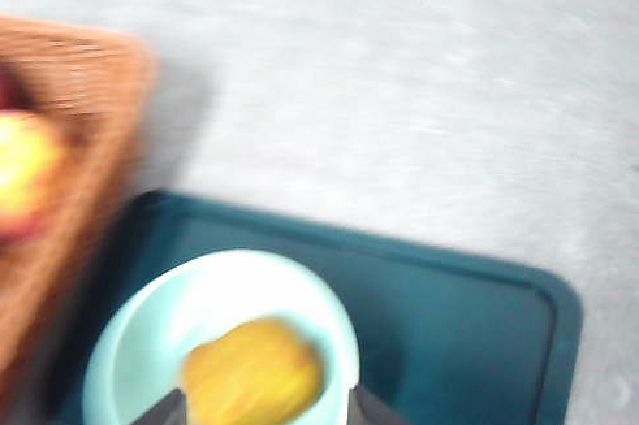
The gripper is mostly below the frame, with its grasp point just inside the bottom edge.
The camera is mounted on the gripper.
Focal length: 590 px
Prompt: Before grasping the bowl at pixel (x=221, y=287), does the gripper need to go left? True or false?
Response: true

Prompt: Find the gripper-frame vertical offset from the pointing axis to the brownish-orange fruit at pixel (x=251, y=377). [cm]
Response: 7.2 cm down

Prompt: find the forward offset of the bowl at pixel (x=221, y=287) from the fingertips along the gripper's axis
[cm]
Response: 16.9 cm

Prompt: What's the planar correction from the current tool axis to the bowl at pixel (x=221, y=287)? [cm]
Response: 2.2 cm left / 4.6 cm down

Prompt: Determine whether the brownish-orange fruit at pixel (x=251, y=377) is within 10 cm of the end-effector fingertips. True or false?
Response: false

